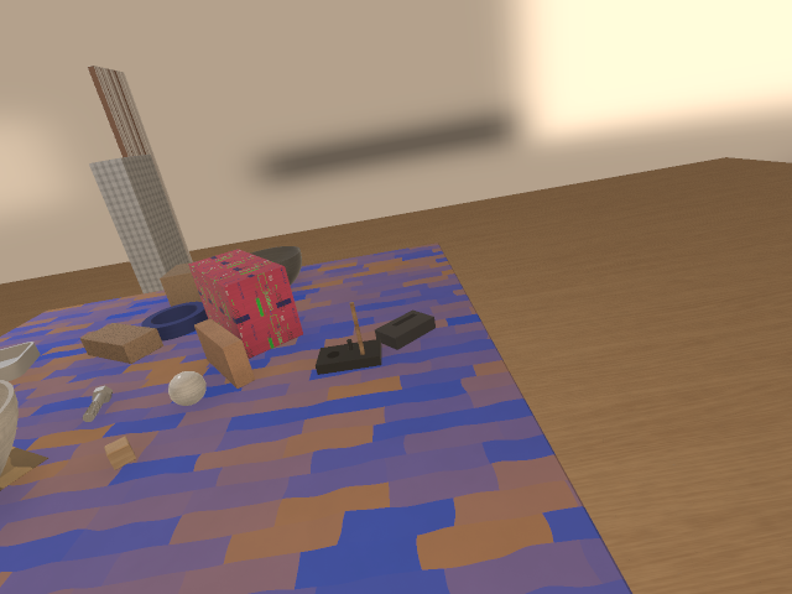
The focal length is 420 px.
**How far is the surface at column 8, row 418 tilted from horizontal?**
76 degrees

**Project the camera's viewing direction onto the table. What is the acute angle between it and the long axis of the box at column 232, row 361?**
37 degrees

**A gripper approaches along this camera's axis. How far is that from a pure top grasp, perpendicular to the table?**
68 degrees

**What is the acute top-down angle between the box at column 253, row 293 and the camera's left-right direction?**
52 degrees

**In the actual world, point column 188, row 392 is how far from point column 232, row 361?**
2 inches

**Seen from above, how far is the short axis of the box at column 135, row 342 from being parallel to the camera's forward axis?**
28 degrees

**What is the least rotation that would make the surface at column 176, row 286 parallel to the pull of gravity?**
0 degrees

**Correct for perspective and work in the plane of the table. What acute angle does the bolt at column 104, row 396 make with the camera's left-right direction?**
72 degrees

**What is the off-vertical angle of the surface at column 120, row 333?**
90 degrees

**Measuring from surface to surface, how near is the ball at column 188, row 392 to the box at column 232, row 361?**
1 inch

